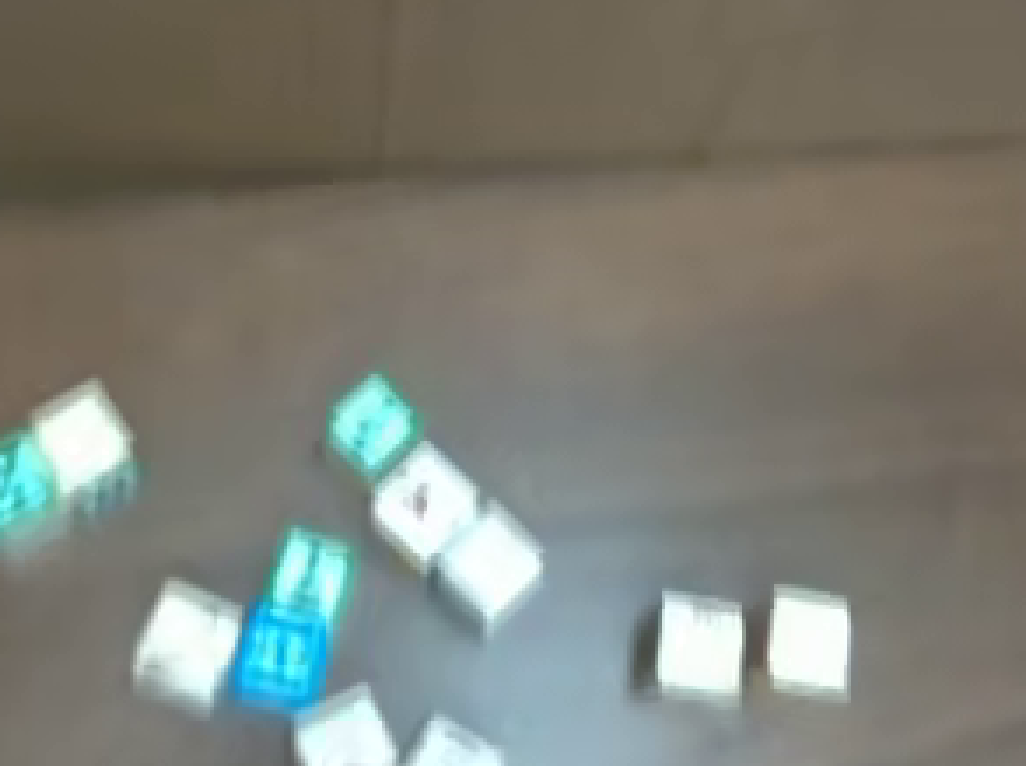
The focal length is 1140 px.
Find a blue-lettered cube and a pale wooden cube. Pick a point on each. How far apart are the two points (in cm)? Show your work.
Blue-lettered cube: at (285, 634), depth ≈ 40.5 cm
Pale wooden cube: at (698, 620), depth ≈ 42.0 cm
Difference in the image plane ≈ 15.0 cm
Depth difference = 42.0 − 40.5 = 1.5 cm
Straight-line distance = √(difference in the image plane² + depth difference²) = √(15.0² + 1.5²) = 15.1 cm
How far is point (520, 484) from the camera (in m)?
0.462
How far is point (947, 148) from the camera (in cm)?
52.6
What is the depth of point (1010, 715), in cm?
44.9
